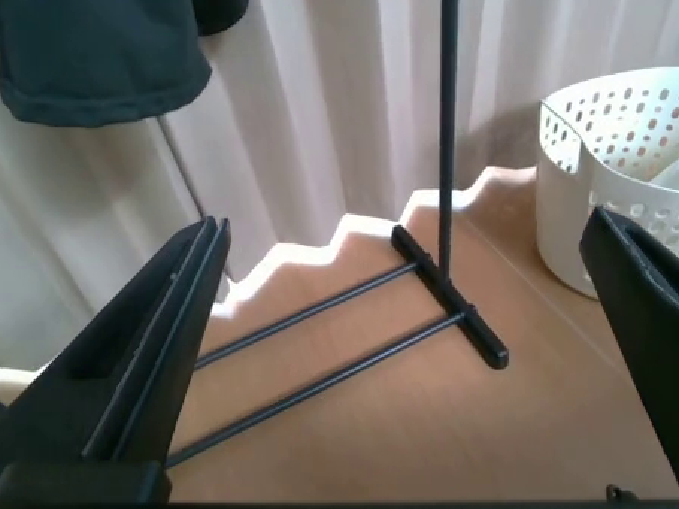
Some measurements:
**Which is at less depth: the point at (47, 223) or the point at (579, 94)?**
point at (47, 223)

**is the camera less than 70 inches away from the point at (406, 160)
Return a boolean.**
True

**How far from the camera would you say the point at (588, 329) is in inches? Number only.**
36.2

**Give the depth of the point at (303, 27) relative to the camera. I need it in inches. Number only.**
32.7

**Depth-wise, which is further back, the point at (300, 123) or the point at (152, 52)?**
point at (300, 123)

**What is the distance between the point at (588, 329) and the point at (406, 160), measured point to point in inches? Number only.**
20.4

